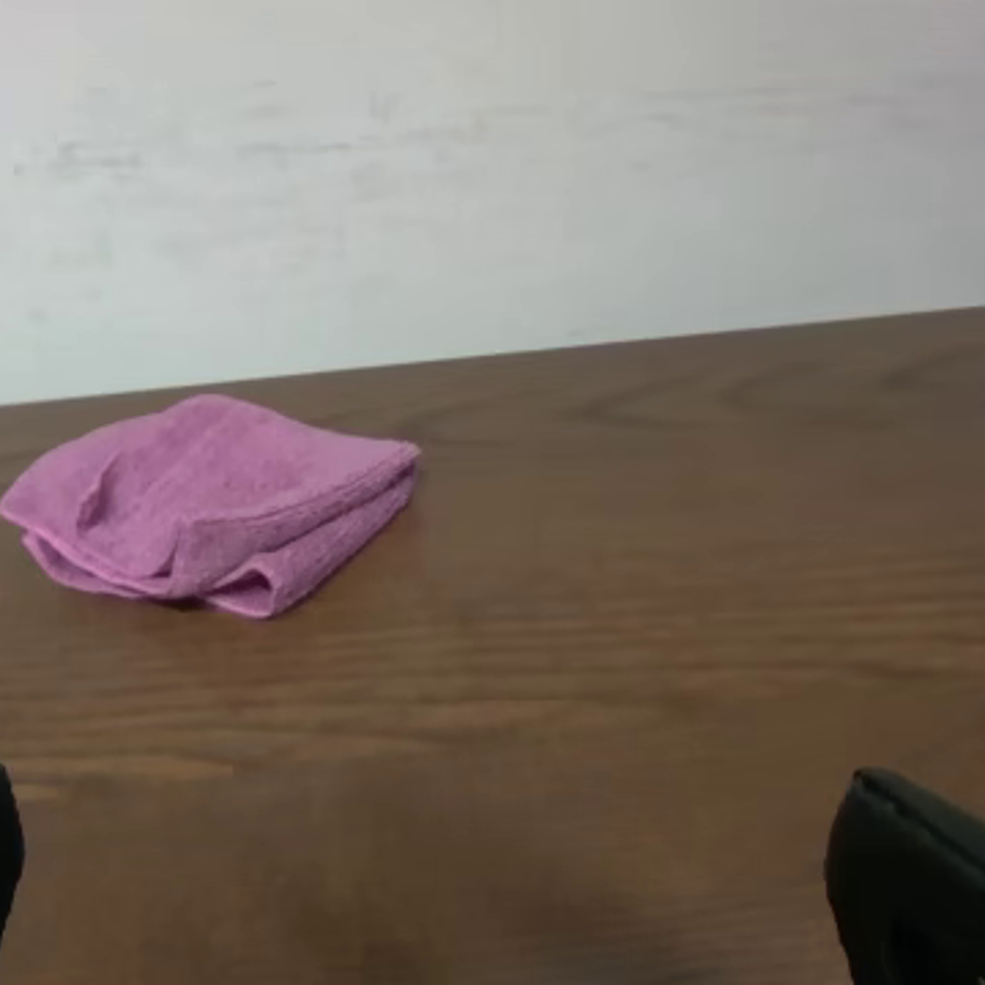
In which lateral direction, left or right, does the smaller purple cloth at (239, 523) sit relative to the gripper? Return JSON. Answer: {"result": "left"}
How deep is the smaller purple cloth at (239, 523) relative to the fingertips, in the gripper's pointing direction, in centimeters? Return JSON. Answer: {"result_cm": 27.4}
